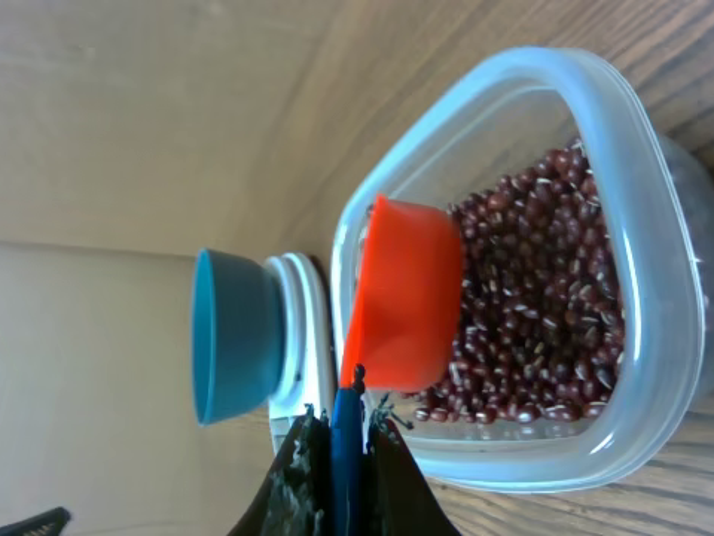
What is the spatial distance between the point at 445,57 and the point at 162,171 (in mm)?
597

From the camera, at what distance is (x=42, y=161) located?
0.712m

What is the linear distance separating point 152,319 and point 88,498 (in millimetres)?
402

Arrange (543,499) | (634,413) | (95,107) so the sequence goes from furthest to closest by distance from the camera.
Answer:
(95,107)
(543,499)
(634,413)

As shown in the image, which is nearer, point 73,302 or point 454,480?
point 454,480

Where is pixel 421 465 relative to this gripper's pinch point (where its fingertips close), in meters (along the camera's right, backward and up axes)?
(0.022, -0.075, -0.035)

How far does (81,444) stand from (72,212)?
520mm

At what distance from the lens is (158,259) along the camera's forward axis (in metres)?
1.177

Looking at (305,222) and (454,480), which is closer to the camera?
(454,480)

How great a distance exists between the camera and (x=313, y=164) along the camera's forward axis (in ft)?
1.660

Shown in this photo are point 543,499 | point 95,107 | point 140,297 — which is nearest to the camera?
point 543,499

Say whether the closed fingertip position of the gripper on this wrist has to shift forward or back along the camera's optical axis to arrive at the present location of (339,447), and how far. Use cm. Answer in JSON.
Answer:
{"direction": "back", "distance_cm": 1.8}

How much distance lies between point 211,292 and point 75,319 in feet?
2.812

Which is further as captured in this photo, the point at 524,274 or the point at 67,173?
the point at 67,173

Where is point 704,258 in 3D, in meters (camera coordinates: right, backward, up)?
(0.089, -0.123, 0.003)

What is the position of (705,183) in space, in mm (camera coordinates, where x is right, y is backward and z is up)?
(105, -144, 25)

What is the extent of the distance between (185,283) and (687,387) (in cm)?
121.7

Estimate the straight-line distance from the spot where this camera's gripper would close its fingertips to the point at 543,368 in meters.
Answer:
0.098

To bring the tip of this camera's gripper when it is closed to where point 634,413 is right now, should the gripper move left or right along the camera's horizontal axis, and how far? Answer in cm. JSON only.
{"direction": "right", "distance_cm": 5.6}

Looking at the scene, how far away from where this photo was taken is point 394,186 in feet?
0.652

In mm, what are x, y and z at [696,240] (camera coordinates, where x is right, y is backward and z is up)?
(88, -124, 7)

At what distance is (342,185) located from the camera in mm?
430

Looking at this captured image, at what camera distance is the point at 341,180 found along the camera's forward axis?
0.434 metres

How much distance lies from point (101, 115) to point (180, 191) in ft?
0.771

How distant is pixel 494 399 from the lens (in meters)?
0.187

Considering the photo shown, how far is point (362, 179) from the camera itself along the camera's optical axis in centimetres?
39.4

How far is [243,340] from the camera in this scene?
0.399m
